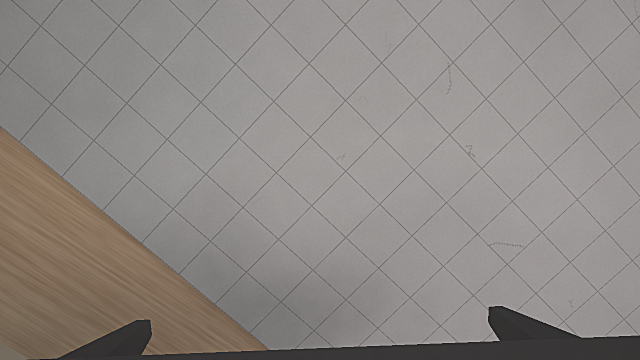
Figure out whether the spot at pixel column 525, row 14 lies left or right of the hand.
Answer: right
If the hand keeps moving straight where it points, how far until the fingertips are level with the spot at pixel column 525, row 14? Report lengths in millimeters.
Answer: 28 millimeters
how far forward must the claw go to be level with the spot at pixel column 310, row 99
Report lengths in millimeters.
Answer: 26 millimeters
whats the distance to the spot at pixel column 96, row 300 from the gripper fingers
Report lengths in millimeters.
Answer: 86 millimeters
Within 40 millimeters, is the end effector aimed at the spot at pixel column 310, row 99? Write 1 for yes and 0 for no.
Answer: 0
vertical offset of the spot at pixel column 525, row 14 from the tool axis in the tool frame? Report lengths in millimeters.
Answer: up: 94 millimeters
